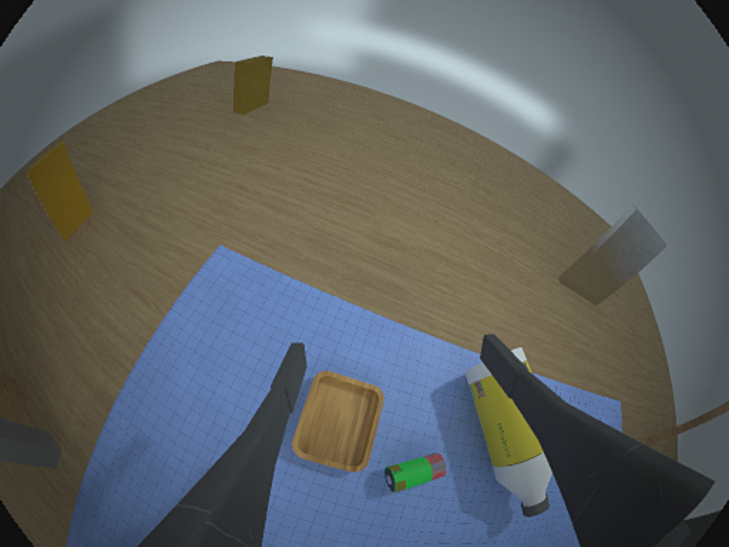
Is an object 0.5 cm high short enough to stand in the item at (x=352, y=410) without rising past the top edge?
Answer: Yes.
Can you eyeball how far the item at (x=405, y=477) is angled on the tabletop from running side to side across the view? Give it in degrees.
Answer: 11
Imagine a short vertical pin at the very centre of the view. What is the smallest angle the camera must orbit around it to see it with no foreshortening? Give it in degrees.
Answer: 52
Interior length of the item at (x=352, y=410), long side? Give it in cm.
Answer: 7.3
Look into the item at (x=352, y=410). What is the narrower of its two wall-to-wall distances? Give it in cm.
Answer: 5.7
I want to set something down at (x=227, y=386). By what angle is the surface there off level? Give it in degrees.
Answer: 0
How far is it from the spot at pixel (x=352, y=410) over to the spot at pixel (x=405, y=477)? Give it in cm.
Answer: 7.8
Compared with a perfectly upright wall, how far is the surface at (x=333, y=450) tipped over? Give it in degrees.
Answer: 89
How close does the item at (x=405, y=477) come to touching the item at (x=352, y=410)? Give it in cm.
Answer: 1.8
